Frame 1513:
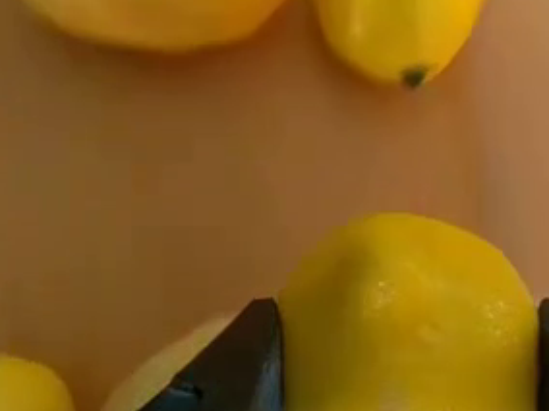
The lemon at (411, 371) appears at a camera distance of 9.0 centimetres.
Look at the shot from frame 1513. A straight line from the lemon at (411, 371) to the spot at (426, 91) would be 12.8 centimetres long.
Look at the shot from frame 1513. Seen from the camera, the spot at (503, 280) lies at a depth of 9.6 centimetres.
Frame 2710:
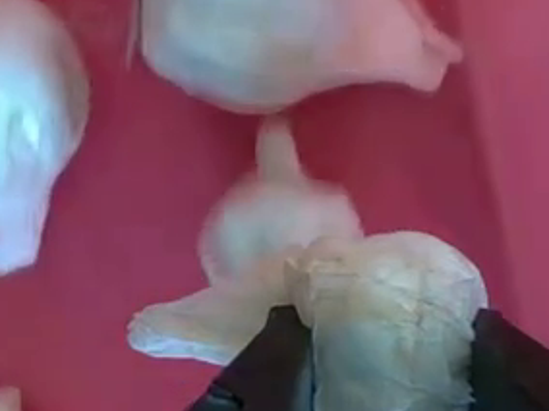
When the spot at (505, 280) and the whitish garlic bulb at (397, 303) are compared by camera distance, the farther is the spot at (505, 280).
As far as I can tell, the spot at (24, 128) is 12.5 centimetres from the camera.
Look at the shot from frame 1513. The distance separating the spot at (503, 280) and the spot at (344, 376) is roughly 3.0 centimetres.
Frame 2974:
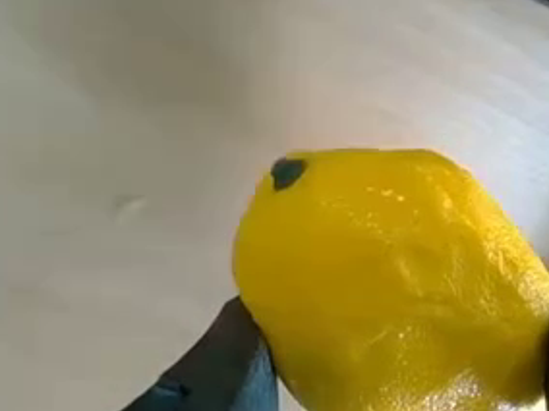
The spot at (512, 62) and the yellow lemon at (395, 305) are 8.0 centimetres apart.
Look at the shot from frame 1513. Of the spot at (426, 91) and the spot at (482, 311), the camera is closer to the spot at (482, 311).
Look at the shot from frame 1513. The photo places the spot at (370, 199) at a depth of 19.1 centimetres.
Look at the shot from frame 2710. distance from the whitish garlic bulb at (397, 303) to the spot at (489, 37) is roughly 8.3 centimetres
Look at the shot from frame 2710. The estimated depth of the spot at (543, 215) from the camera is 15.1 centimetres.
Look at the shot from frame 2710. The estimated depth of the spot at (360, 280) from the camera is 9.1 centimetres.
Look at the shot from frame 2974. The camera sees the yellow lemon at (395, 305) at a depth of 8.7 centimetres.
